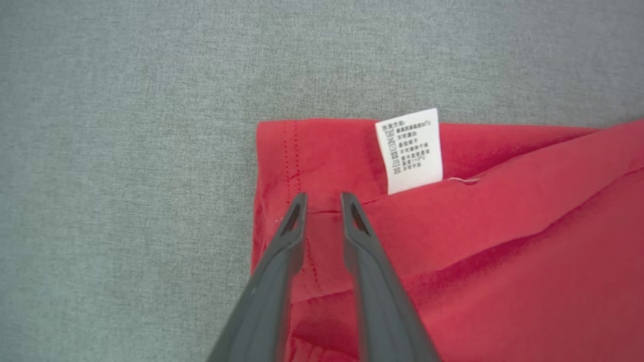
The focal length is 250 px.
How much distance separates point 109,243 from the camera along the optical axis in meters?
0.118

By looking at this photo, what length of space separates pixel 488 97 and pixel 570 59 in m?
0.057

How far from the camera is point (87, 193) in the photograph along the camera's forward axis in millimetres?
121

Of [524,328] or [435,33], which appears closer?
[524,328]

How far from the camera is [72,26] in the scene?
0.137 meters

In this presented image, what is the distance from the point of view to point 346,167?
0.115m

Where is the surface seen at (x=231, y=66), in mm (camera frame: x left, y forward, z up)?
(46, 128, 56)

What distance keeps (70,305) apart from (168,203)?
0.072 m

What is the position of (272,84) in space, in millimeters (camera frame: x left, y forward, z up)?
(24, 125, 46)

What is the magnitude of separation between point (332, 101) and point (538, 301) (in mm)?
135

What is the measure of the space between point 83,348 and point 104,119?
0.116 metres

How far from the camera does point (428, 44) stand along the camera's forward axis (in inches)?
5.03

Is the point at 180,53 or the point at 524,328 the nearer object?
the point at 524,328

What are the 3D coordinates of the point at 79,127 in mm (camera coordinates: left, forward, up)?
(127, 126, 25)

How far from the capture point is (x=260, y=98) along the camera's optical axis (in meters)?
0.124

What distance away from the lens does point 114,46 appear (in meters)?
0.132

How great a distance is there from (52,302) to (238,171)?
0.116m

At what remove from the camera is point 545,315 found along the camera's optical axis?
108 mm

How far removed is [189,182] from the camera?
0.120m

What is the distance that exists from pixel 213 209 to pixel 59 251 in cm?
8.3
